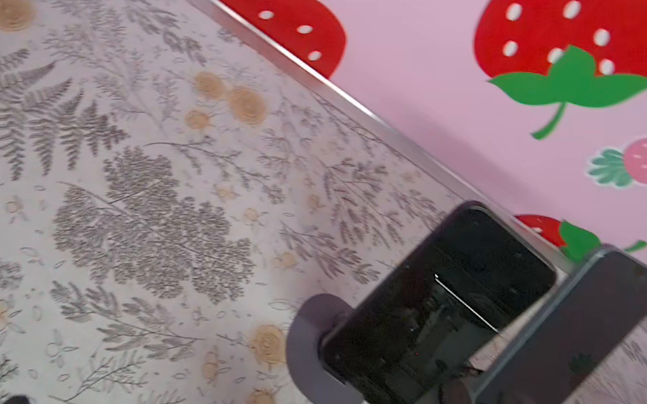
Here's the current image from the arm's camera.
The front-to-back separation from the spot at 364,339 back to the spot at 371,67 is 18.4cm.
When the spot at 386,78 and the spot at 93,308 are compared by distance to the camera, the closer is the spot at 93,308.
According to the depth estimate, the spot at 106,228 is 33.8cm from the camera.
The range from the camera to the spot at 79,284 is 31.7cm.
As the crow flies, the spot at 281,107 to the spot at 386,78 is 13.0cm.
